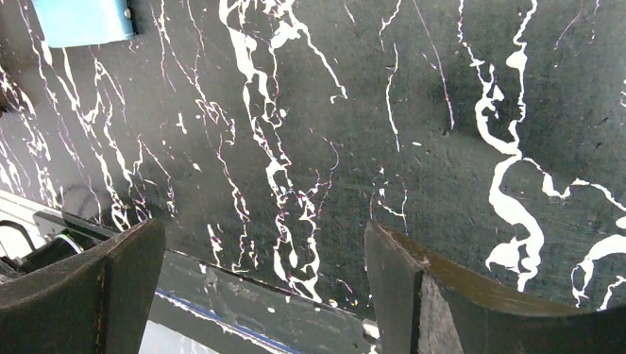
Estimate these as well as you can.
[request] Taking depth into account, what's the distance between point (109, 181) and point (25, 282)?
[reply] 32.9 centimeters
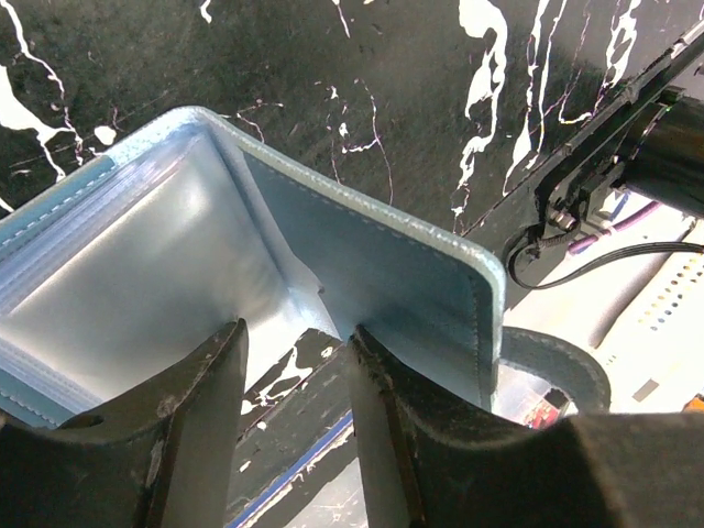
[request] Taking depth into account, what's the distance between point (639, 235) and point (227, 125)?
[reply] 52.0 centimeters
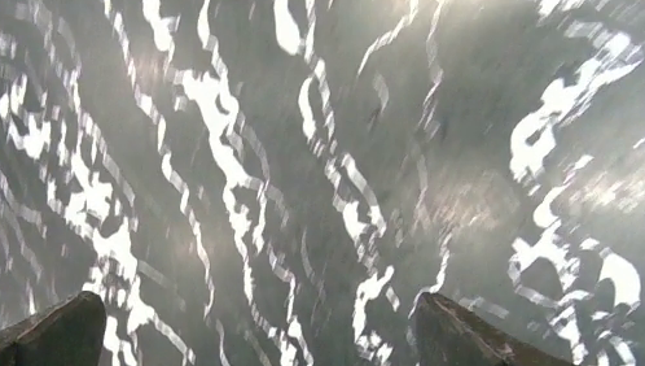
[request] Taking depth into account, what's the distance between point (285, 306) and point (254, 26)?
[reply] 15.3 centimeters
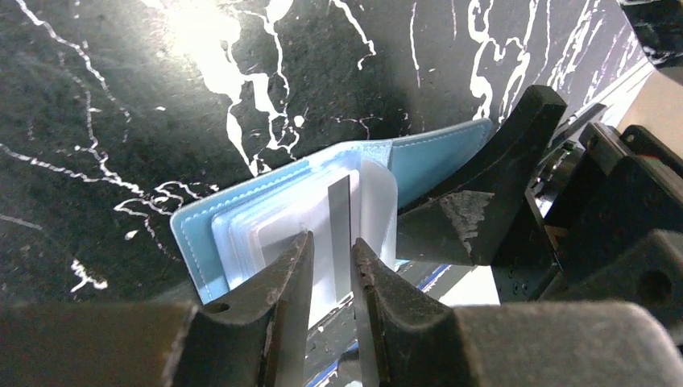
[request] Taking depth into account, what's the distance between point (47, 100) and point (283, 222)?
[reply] 8.2 centimeters
